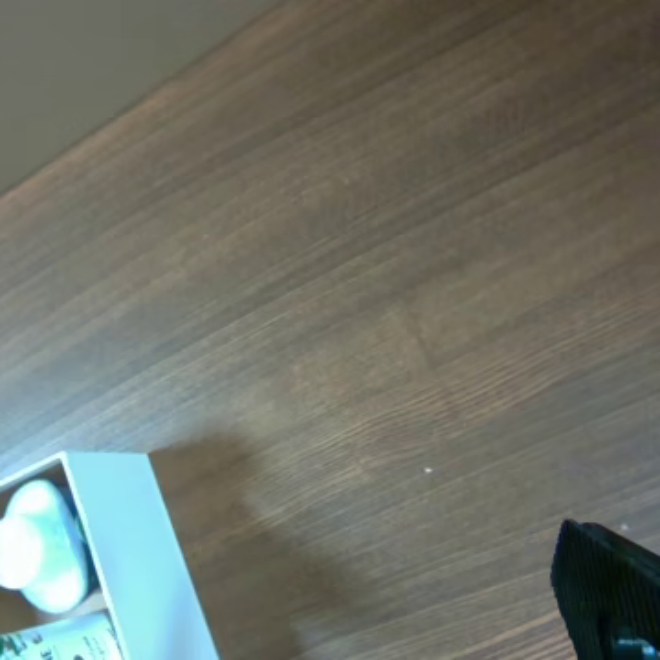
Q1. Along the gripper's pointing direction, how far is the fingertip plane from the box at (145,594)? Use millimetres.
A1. Approx. 194 mm.

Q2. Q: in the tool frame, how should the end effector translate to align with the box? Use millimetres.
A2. Left by 88 mm / down by 233 mm.

